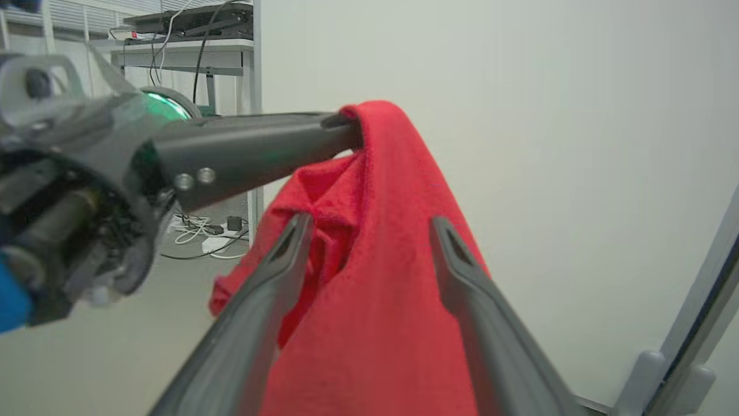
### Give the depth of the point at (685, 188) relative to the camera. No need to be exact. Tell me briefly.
The point at (685, 188) has a depth from the camera of 45 cm.

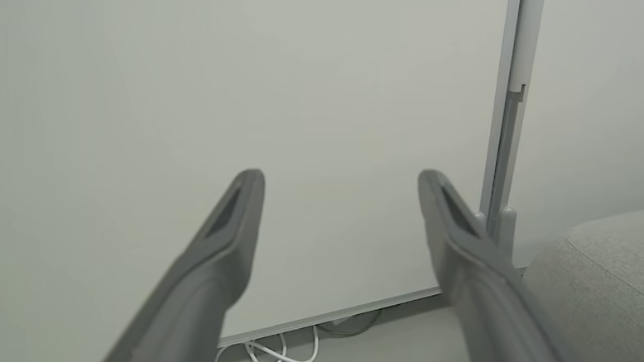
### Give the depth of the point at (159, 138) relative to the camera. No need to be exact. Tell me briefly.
The point at (159, 138) has a depth from the camera of 59 cm.

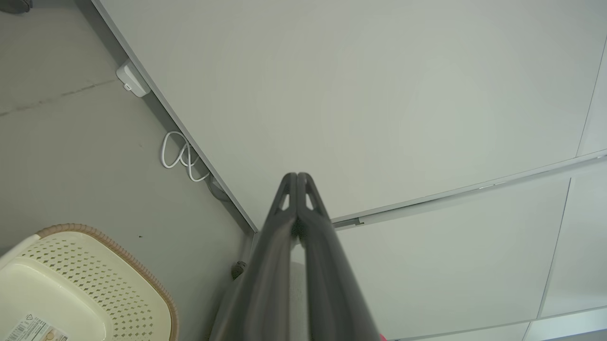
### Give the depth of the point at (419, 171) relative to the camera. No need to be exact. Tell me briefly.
The point at (419, 171) has a depth from the camera of 79 cm.

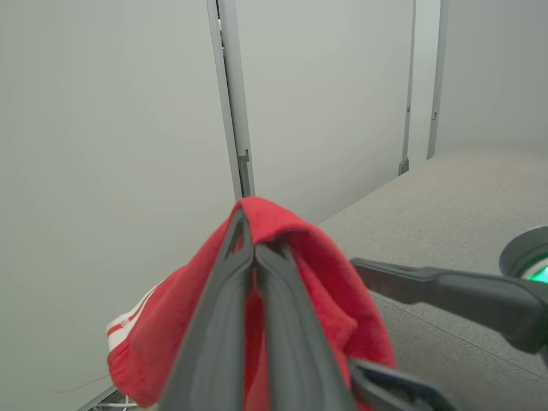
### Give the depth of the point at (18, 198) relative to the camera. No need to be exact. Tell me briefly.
The point at (18, 198) has a depth from the camera of 43 cm.

